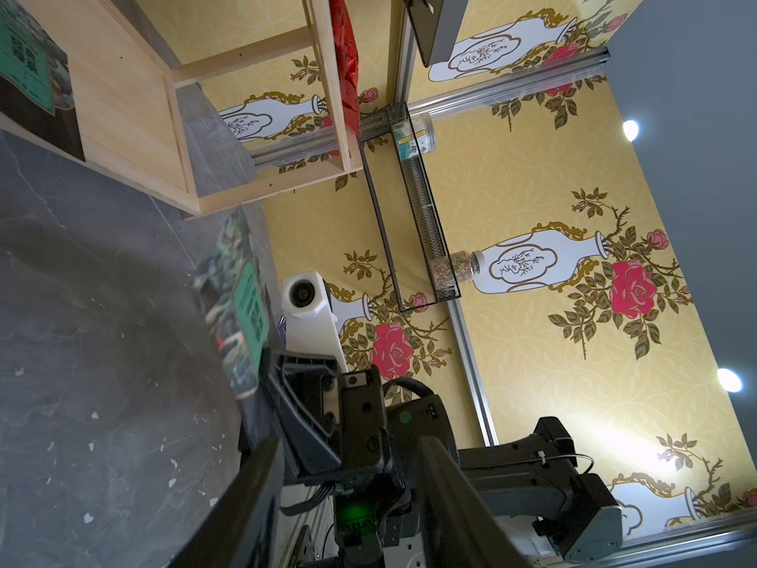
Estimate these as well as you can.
Suppose a hand presses on the camera-view right side of the green label at (18, 57) and shoves it sideways; will the green label at (18, 57) go toward the gripper or away from the gripper?
A: toward the gripper B: away from the gripper
B
If the gripper's shell got scuffed by the green packet at (230, 282), which side, left or right in the camera's view, would the scuff most likely be on?
A: right B: left
B
Say someone nudges the green label at (18, 57) straight toward the middle of the picture. Would it slide right or left?
A: right B: left
A
Pushing the green packet at (230, 282) from its left side in the image, would it travel toward the edge or the middle of the photo?
A: the edge B: the middle
B
